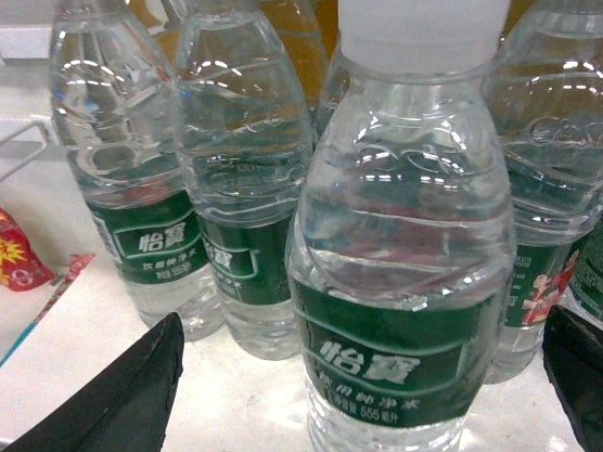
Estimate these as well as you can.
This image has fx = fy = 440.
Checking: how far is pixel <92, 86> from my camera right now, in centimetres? 19.2 centimetres
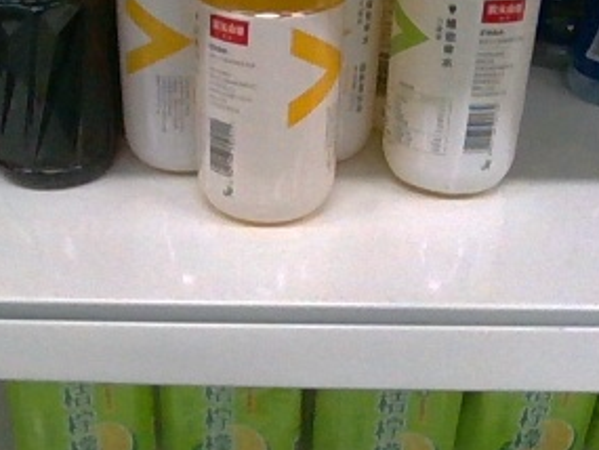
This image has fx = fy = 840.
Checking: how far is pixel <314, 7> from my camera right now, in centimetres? 34.0 centimetres
